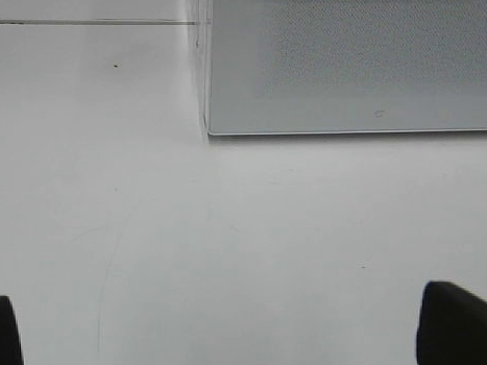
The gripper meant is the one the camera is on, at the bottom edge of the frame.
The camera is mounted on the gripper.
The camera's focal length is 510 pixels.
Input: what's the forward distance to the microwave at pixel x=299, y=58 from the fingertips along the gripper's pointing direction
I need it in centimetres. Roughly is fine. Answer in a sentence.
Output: The microwave at pixel x=299, y=58 lies ahead of the gripper tips, along the gripper axis, by 40 centimetres.
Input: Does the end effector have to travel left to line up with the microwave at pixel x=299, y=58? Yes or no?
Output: no
